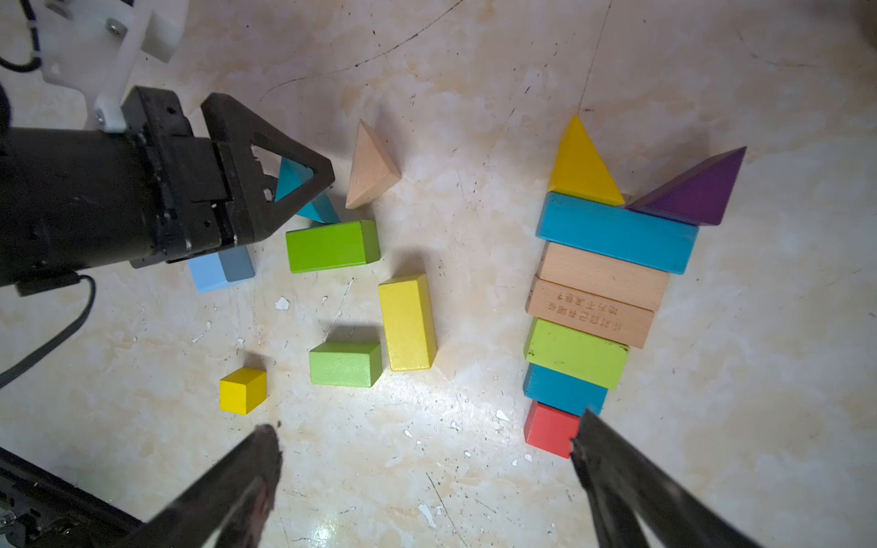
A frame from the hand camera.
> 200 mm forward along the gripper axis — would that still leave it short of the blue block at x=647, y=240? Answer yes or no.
No
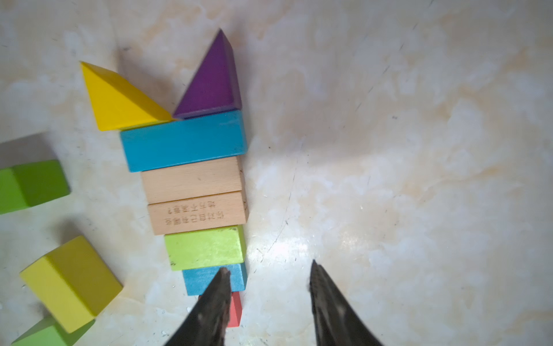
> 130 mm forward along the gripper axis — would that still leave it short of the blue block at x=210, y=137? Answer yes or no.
No
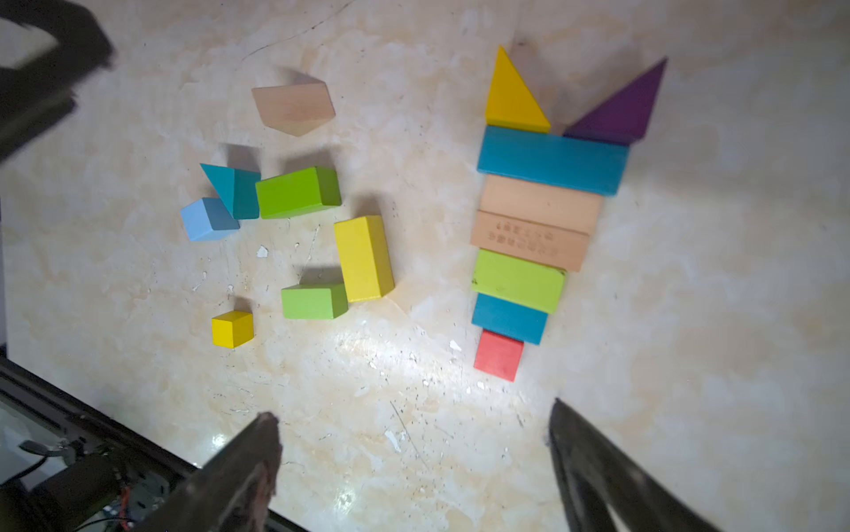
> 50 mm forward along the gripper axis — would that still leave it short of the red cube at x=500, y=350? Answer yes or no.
Yes
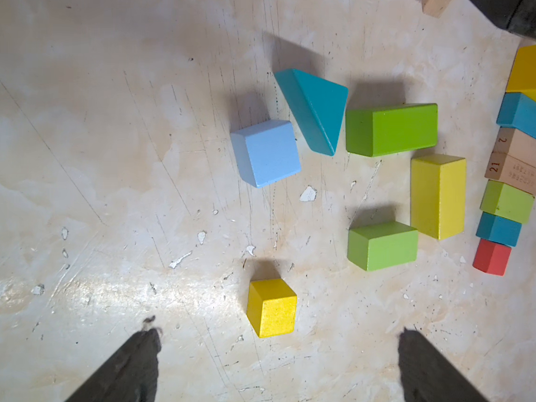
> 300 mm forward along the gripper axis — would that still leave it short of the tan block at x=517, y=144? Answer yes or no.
No
